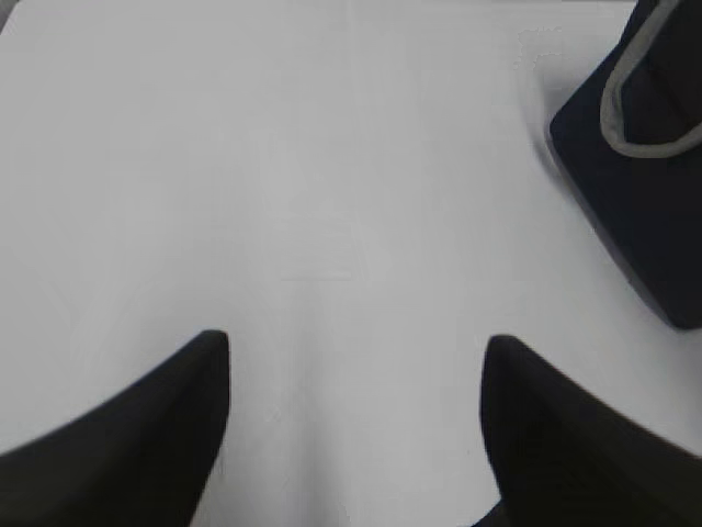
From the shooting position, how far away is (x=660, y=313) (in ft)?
1.359

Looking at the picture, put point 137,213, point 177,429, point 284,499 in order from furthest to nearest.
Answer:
point 137,213
point 284,499
point 177,429

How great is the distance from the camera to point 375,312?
40.3cm

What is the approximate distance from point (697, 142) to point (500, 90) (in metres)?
0.244

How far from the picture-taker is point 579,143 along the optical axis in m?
0.486

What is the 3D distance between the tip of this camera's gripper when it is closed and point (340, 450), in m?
0.240

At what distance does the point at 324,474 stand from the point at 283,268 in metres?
0.157

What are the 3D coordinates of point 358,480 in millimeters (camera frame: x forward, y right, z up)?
(330, 4, -143)

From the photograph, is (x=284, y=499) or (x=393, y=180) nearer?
(x=284, y=499)

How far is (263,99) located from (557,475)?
514mm

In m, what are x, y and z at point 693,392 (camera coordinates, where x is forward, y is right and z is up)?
(0.375, 0.236, -0.101)

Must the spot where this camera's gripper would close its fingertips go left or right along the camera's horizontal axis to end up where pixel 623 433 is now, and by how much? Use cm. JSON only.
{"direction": "right", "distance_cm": 3.7}

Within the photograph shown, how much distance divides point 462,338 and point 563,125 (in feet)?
0.805

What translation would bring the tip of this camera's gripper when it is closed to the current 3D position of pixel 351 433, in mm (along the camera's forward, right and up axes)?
(228, -3, -85)

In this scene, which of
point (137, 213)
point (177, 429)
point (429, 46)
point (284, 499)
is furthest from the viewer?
point (429, 46)

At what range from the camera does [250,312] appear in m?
0.398

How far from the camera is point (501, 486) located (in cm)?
10.8

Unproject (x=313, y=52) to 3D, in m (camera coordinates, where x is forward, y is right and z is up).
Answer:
(0.605, -0.043, 0.216)

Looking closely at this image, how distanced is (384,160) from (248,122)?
5.46 inches

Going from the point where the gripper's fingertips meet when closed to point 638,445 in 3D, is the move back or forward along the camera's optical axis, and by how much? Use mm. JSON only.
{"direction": "back", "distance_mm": 43}

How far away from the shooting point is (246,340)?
384mm

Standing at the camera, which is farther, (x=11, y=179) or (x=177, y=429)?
(x=11, y=179)

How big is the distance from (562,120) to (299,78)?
0.267 meters

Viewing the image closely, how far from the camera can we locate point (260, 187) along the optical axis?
475mm

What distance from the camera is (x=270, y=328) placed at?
39.0 centimetres

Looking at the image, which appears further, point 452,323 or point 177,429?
point 452,323

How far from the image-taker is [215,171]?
484 mm
